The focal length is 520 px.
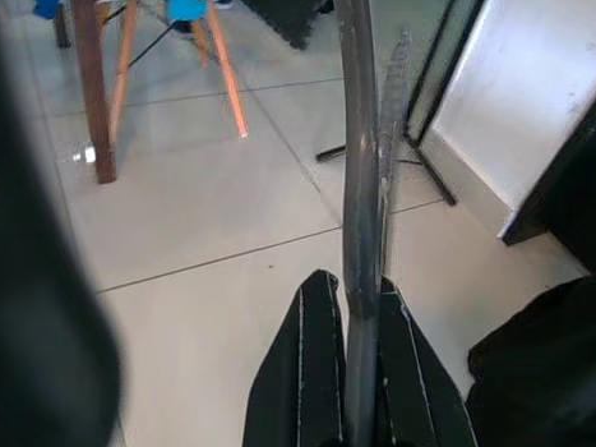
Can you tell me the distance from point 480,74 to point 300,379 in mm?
1329

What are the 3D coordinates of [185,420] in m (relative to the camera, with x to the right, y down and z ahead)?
(-0.200, 0.350, 0.936)

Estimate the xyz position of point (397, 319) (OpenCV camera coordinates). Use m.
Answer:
(0.017, 0.016, 0.088)

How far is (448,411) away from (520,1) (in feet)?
4.100

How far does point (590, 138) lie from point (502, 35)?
31.4cm

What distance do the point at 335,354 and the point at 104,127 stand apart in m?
1.168

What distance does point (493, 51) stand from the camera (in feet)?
3.980

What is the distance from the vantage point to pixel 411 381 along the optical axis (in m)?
0.080

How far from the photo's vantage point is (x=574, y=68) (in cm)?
104.6

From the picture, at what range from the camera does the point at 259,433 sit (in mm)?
69

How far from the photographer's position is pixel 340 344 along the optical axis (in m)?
0.082

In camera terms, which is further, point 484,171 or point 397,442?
point 484,171

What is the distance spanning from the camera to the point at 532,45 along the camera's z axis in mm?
1117

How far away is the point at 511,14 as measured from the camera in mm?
1142

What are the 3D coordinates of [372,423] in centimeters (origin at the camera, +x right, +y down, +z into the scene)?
(1.0, 2.8, 7.3)

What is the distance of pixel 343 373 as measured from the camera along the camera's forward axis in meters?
0.077

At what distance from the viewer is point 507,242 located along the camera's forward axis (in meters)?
1.315

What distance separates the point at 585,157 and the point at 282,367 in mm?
1229
